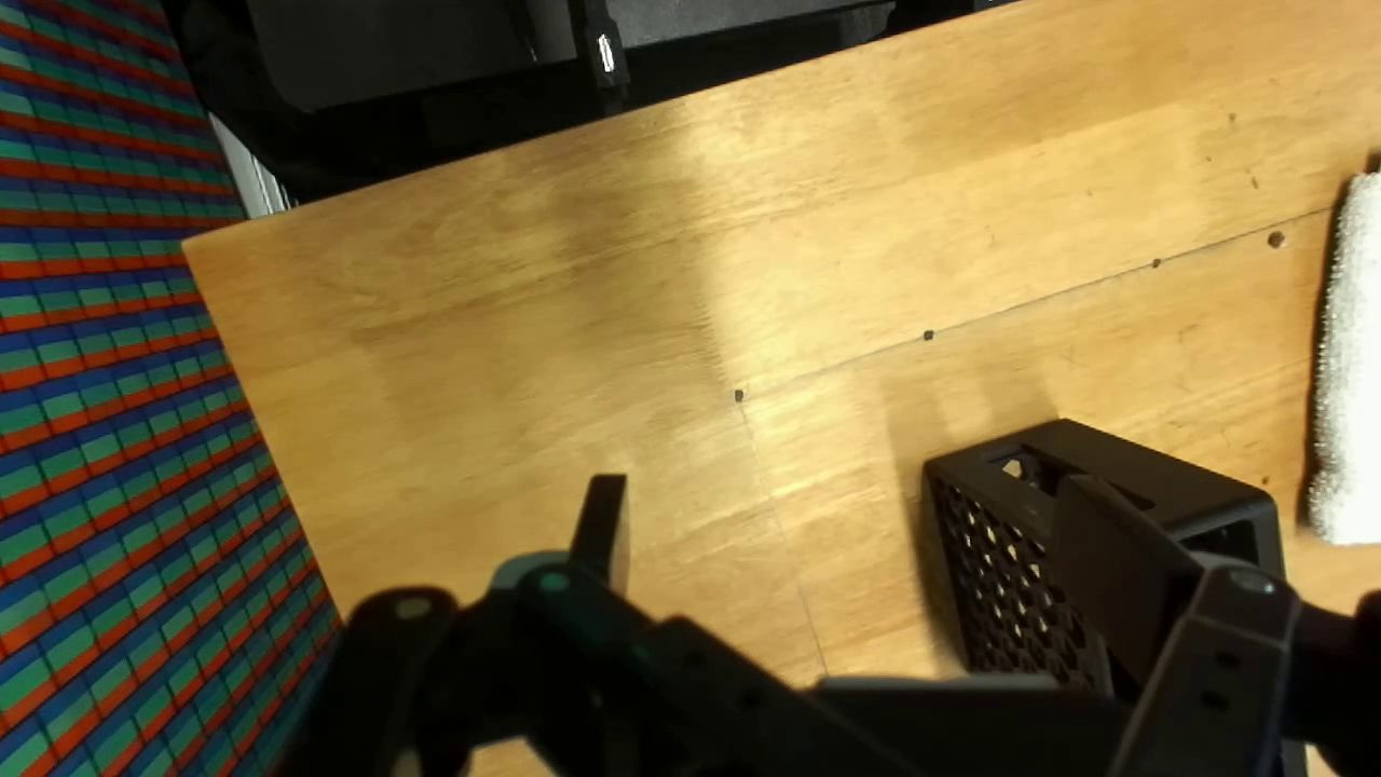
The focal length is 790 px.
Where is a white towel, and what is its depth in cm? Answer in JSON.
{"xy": [1344, 492], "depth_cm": 44.4}
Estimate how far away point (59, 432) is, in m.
0.56
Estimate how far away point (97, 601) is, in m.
0.56
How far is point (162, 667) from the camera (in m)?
0.60
